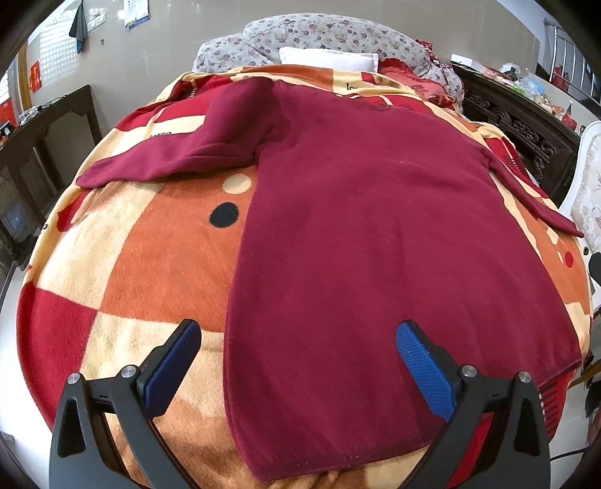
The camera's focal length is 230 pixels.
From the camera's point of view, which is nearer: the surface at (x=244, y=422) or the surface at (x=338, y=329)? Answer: the surface at (x=244, y=422)
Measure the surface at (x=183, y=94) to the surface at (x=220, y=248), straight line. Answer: approximately 52.0 cm
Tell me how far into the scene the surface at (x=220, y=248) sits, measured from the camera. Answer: approximately 17.9 cm
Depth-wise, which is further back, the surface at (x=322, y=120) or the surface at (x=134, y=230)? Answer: the surface at (x=322, y=120)
